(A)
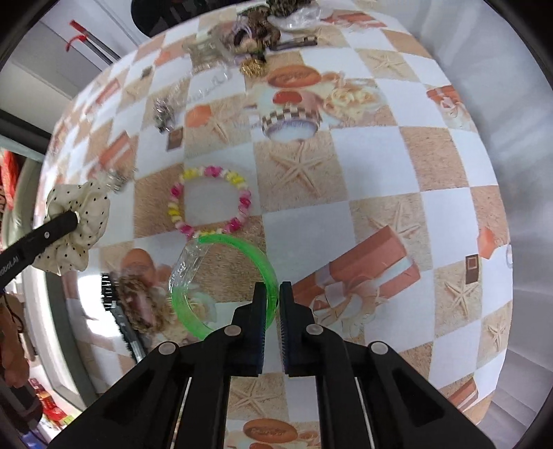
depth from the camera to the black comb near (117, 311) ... 7 in
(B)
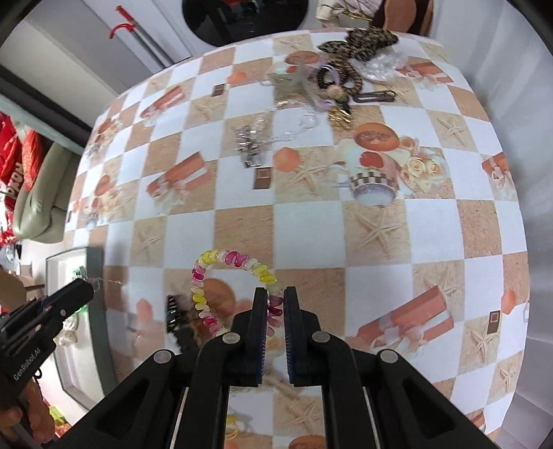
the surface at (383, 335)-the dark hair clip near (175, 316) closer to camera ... the surface at (383, 335)
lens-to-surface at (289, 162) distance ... 9 in
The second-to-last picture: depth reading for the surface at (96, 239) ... 6 in
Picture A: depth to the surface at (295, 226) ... 6 in
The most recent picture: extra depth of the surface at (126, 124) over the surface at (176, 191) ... 3 in
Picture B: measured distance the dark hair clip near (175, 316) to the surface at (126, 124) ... 15 in
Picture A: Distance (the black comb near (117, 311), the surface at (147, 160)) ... 6 in
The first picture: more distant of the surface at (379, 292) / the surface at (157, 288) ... the surface at (157, 288)
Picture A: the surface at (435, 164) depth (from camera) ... 6 in
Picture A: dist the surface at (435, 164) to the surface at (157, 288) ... 11 in
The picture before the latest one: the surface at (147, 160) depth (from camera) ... 7 in
